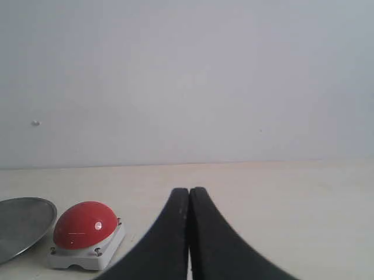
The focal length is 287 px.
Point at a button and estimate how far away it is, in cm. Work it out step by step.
Location: (86, 224)
Edge pixels: (53, 233), (123, 238)
Size in the image = sqrt((123 - 53)**2 + (238 - 233)**2) = 70 px
True size ~ 10.0 cm
Depth = focal length * true size / size in the image = 287 * 10.0 / 70 = 41.0 cm
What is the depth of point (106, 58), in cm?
63.8
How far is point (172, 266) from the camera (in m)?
0.065
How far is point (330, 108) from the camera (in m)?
0.648
